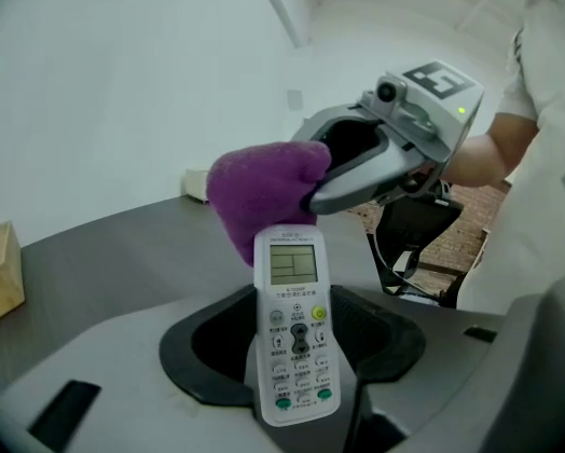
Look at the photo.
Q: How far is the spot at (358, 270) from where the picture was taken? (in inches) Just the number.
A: 15.6
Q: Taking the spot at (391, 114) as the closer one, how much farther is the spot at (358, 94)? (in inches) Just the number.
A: 45.9
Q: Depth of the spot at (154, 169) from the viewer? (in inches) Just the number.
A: 19.5
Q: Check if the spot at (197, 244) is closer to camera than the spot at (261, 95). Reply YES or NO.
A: YES.
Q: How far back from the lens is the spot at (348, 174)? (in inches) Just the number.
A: 3.5
